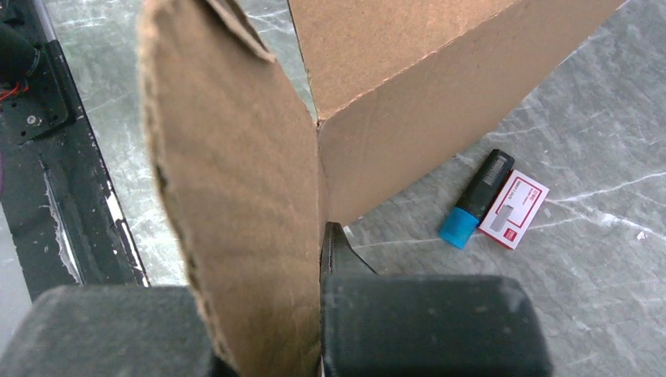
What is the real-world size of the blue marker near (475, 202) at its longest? 103 millimetres
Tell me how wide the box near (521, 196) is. 37 millimetres
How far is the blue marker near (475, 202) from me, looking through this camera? 323 millimetres
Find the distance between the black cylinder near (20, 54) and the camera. 376 millimetres
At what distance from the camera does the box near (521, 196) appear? 321 millimetres
